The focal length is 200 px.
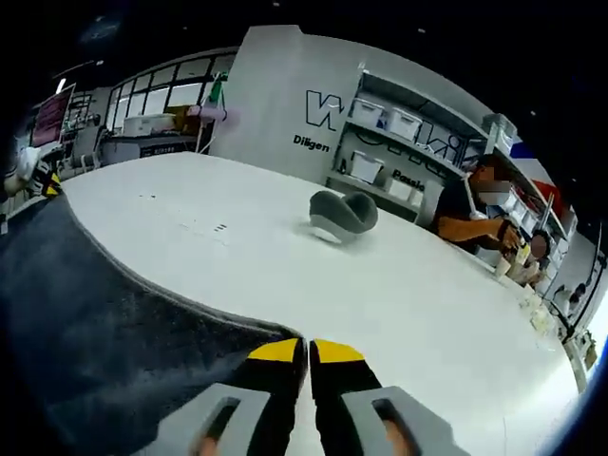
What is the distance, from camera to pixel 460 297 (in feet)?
1.10

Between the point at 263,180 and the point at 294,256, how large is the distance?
442mm

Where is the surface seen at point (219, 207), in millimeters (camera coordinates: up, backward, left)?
(76, -376, 174)

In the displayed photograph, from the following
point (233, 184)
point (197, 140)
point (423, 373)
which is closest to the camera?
point (423, 373)

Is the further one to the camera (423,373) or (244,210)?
(244,210)

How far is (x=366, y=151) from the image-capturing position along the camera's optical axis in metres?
2.12

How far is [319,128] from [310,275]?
92.98 inches

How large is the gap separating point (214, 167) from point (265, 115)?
78.21 inches

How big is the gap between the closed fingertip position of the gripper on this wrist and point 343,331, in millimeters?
88

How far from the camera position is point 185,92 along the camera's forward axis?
2.46m

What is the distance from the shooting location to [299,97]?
197.1cm

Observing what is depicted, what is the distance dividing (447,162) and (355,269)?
189.0 centimetres

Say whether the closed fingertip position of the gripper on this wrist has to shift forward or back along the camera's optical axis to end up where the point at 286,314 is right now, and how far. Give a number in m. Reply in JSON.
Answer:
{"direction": "forward", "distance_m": 0.074}

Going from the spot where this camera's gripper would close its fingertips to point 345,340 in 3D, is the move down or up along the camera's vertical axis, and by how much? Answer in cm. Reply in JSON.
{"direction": "down", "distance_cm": 4.4}

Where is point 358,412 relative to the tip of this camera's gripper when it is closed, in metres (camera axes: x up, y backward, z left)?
(0.003, 0.083, -0.005)

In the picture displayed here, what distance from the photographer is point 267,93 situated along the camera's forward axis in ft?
6.43

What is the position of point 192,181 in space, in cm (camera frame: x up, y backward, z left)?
(17.4, -47.0, 31.2)

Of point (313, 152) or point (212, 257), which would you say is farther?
point (313, 152)

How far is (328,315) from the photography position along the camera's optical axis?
8.52 inches

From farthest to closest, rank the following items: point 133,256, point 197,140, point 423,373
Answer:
point 197,140
point 133,256
point 423,373

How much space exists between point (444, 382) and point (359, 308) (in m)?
0.15

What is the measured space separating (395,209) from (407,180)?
0.44m

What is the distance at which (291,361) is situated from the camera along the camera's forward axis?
0.263 ft

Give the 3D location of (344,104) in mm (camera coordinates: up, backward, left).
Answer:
(1672, -1935, -460)

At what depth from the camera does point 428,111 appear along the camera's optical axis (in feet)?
5.03

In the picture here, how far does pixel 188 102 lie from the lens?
254.2 cm

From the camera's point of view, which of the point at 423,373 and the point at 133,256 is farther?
the point at 133,256
